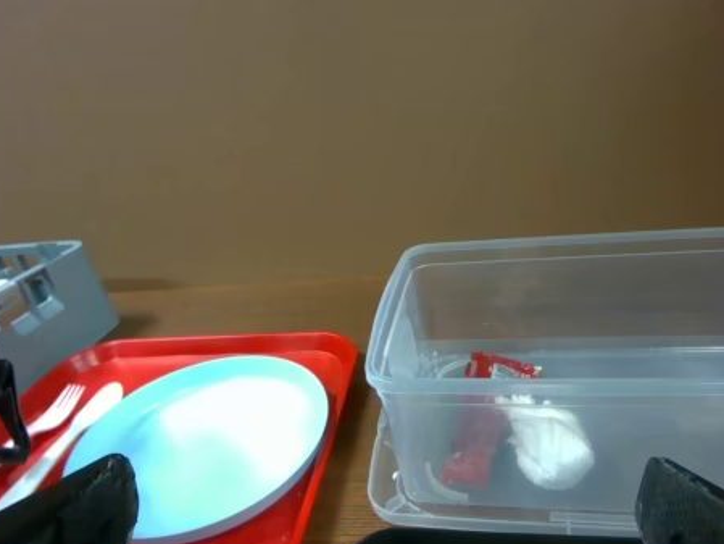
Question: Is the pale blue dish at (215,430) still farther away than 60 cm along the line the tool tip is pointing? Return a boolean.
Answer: false

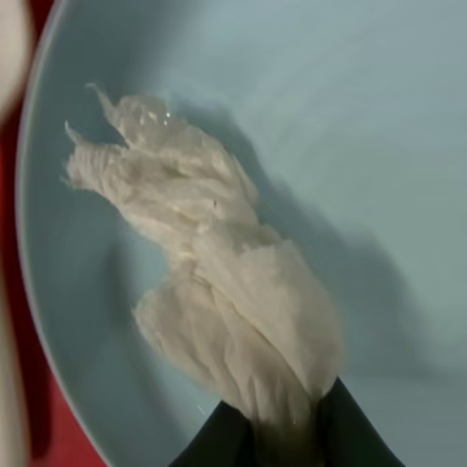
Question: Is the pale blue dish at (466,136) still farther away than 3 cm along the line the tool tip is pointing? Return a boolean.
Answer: false

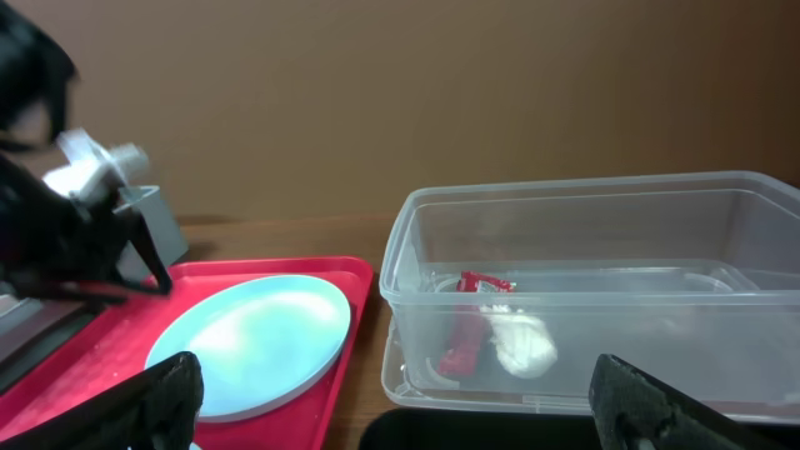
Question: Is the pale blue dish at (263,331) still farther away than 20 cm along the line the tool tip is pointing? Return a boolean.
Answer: true

